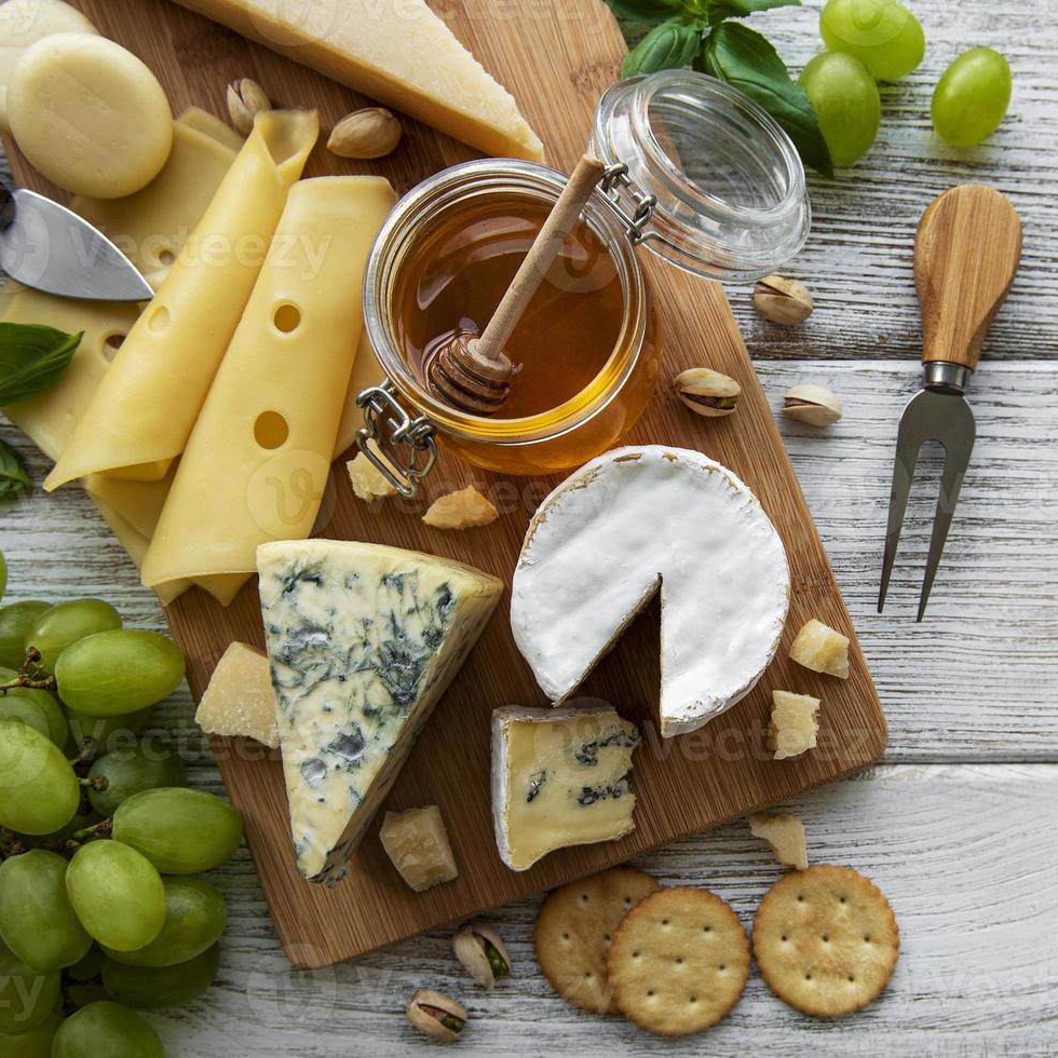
What is the depth value of the cheese fork at pixel (950, 351)? (in centimeters)

About 42.9 cm.

Report the depth value at the round white cheese at pixel (648, 558). (in centimeters)

38.4 cm, roughly.

distance from camera to the glass jar of honey at pixel (593, 286)? (in centimeters)

Looks like 38.3 cm.

Along the viewing direction, how far away is the holey yellow cheese at pixel (276, 390)? (in centimeters)

Roughly 40.4 cm.

From where this photo was taken, how far away is the green grape bunch at pixel (53, 812)? (in centimeters)

36.5 cm from the camera.

I'd like to know the distance between the holey yellow cheese at pixel (276, 390) and the blue cheese wedge at pixel (356, 676). (in centimeters)

Roughly 9.3 cm.

Please tell me the depth of the spot at (540, 346) as seen from the camera. (in centimeters)

38.1 cm or so.

